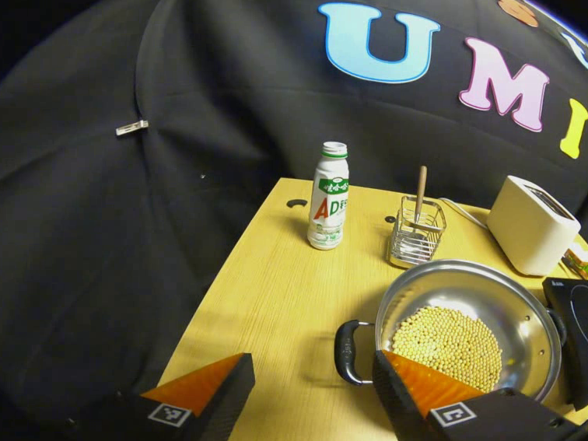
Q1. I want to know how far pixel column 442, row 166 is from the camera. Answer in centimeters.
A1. 66.6cm

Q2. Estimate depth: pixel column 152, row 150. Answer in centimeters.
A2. 59.8cm

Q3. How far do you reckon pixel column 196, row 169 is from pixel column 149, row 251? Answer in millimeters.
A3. 295mm

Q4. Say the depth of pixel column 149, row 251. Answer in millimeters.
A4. 613mm

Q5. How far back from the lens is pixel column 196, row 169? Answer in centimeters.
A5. 68.7cm

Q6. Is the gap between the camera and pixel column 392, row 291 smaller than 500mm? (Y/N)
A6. Y

